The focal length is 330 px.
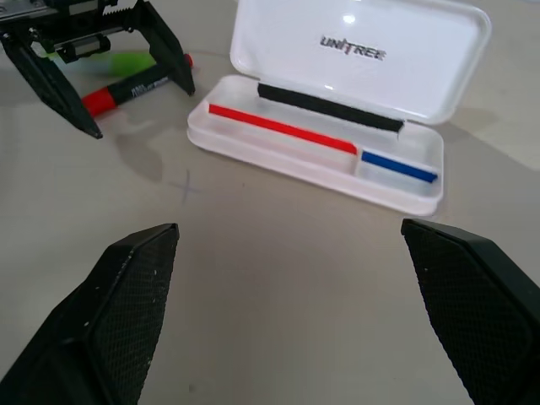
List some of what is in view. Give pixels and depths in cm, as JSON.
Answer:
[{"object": "red marker", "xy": [128, 90], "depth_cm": 28.4}]

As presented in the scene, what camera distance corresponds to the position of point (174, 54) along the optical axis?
259 mm

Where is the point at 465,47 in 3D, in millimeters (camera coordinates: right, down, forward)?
(144, -113, 236)

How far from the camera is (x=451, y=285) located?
0.076 metres

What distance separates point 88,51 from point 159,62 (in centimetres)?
5.6

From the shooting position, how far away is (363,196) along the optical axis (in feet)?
0.787

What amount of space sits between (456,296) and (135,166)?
0.225m

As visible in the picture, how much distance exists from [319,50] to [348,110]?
0.179 feet

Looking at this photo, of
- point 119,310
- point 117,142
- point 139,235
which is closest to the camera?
point 119,310

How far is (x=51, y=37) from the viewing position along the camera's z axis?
0.219 metres

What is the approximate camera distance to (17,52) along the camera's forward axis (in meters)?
0.202

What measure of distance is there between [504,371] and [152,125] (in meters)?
0.273

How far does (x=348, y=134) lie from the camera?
28.3 cm

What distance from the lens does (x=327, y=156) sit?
26.5 centimetres

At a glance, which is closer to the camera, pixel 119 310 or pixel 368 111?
pixel 119 310

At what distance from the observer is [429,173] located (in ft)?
0.824

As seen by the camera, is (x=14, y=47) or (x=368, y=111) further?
(x=368, y=111)

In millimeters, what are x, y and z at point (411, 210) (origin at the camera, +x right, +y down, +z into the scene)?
(102, 5, 233)
